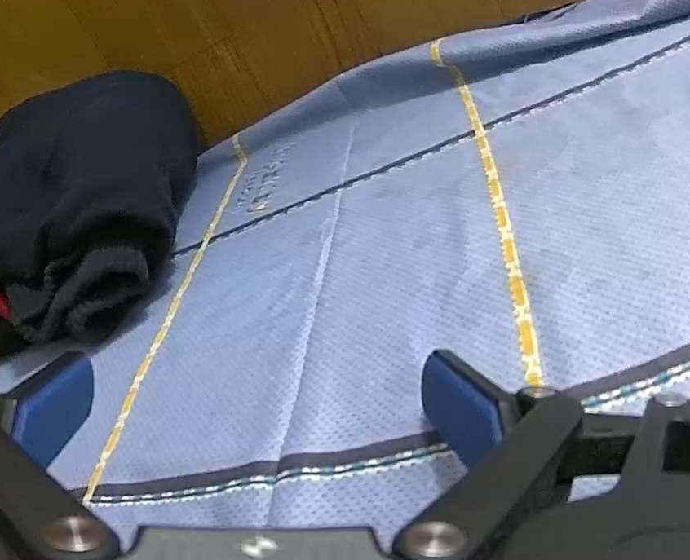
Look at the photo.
Input: depth of point (575, 360)
Use m. Roughly is fine. Format: JSON
Output: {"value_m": 0.18}
Input: Distance from camera to point (21, 264): does it exceed 0.2 m? Format: JSON
Output: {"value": true}
Input: distance from camera to point (360, 381), in m? Roughly is fine. Format: JSON
Output: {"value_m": 0.21}
Input: Which lies at a shorter distance from the camera: point (597, 445) or point (618, 529)? Format: JSON
Output: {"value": "point (618, 529)"}
Input: Kindly provide the distance between point (303, 9) and point (237, 483). Use m. Roughly is fine. Format: JSON
Output: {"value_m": 0.32}
